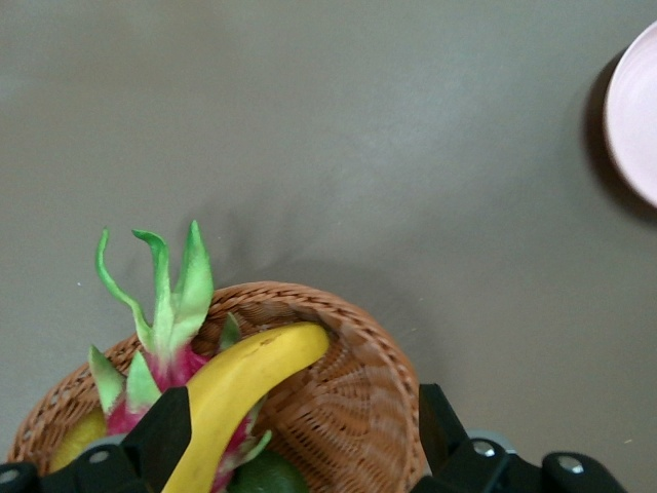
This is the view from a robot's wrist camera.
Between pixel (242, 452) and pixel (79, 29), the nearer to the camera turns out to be pixel (242, 452).
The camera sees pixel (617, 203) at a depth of three hundred seventy-seven millimetres.
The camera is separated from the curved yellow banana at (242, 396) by two hundred forty-six millimetres.
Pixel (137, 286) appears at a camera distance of three hundred fifty-nine millimetres.
